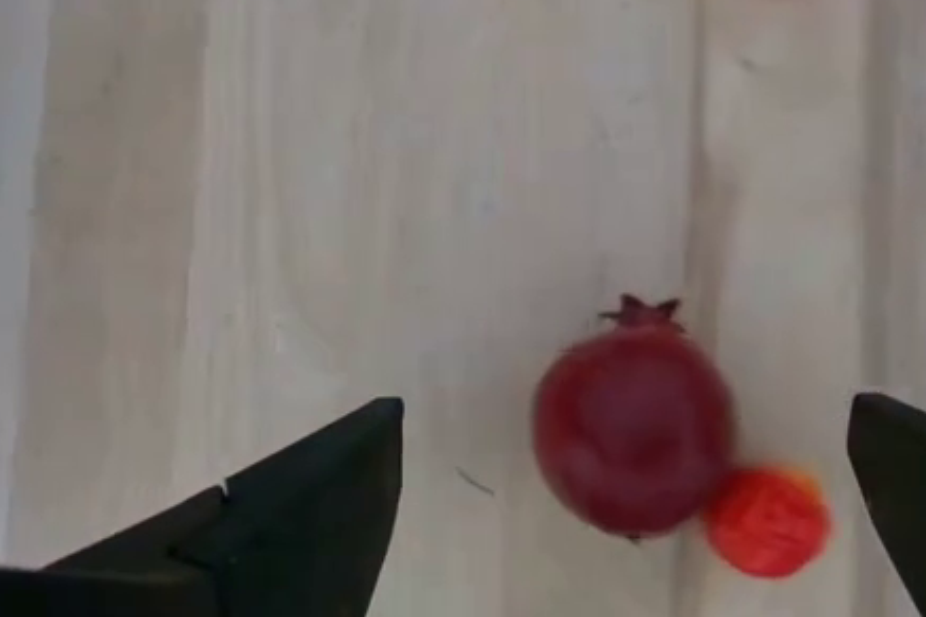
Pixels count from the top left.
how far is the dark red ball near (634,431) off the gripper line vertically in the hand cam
down: 1.9 cm

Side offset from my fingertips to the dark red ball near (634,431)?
right: 0.5 cm

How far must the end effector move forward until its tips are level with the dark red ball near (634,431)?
around 2.9 cm

